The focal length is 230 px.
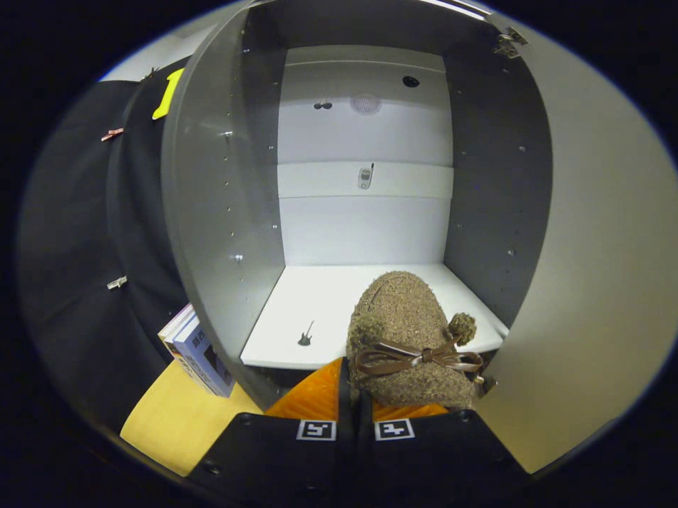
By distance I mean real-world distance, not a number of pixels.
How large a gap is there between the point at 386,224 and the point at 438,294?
0.617ft

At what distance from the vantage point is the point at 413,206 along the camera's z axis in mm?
441

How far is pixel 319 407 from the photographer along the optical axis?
0.269 ft

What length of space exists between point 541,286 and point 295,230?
425 mm

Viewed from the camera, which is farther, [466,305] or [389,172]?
[389,172]

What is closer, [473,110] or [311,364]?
[311,364]

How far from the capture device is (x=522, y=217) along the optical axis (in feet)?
0.72

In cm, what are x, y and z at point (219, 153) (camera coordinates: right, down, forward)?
(-12.6, -11.9, 19.8)

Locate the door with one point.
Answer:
(602, 281)

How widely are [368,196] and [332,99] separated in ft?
0.80

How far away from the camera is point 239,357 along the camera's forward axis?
0.21 m

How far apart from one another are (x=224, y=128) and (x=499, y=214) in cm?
37.3

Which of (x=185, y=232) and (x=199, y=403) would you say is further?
(x=199, y=403)

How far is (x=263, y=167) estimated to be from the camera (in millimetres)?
338

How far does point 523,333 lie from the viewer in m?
0.20

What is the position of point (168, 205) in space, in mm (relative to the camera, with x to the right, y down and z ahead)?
(-129, -43, 138)

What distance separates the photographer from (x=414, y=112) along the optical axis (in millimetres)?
370

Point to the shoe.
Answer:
(406, 331)

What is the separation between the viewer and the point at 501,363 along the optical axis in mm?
230
